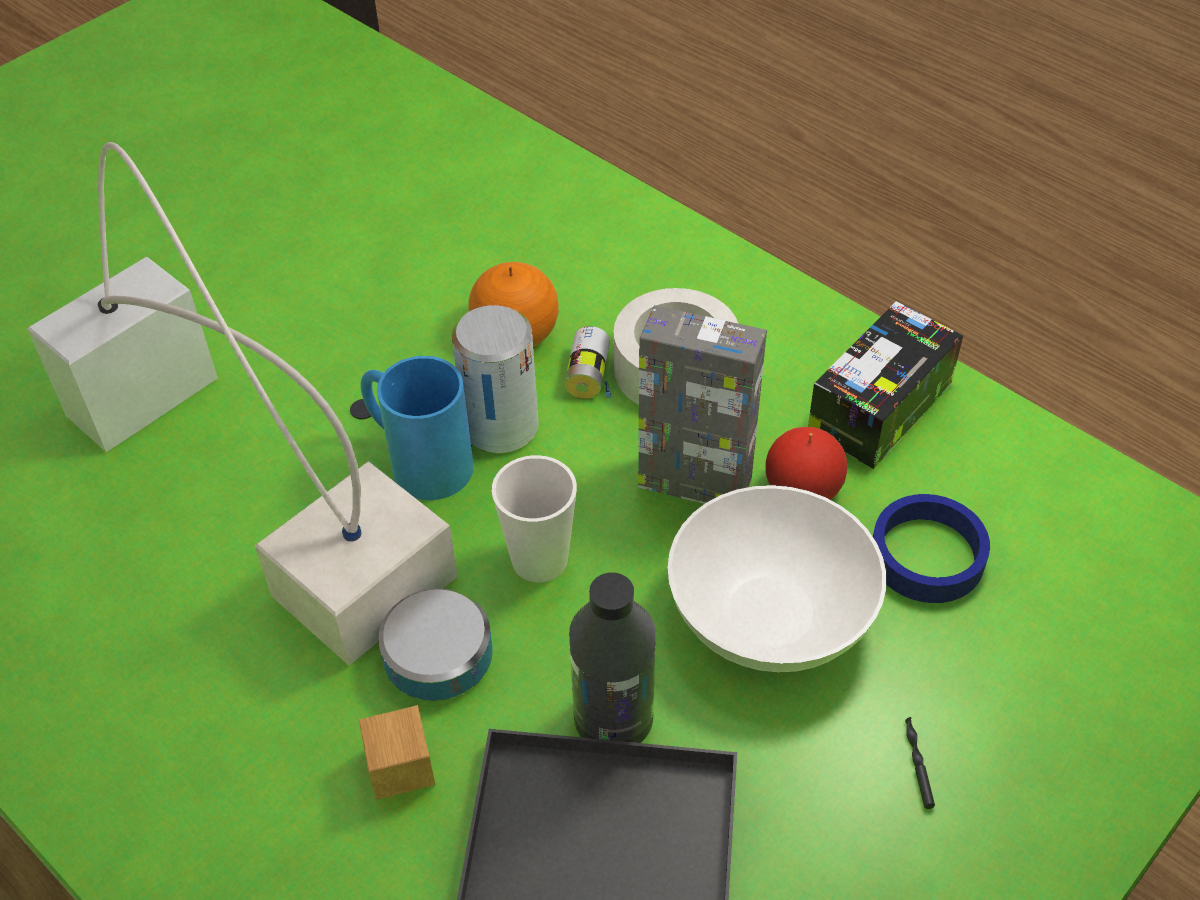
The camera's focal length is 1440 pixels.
> Which has the lower depth value, point column 577, row 390 or point column 681, row 815?
point column 681, row 815
> Which has the lower depth value, the box @ column 698, row 404 or point column 561, row 396?
the box @ column 698, row 404
> Which has the lower depth value, point column 806, row 74 or point column 787, row 513?
point column 787, row 513
> Quick one: depth of the can @ column 497, row 377?
1.175 m
> Measure the can @ column 497, row 377 to the box @ column 698, row 404, straight line.
0.171 m
> What's the spatial distance between point column 681, row 815 and point column 577, row 390?
0.414 m
